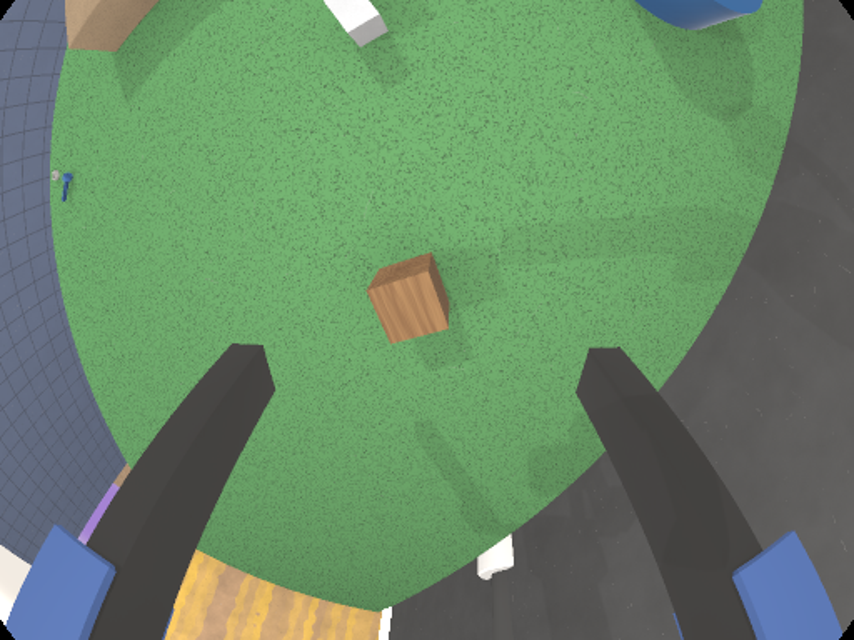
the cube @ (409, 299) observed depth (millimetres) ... 158
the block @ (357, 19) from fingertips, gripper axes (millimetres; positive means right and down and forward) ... [-31, -140, +65]
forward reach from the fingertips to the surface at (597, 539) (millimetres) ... 35
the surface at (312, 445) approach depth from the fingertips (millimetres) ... 103
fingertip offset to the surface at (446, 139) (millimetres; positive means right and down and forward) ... [+10, -78, +89]
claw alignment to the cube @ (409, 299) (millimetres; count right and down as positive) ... [-8, +0]
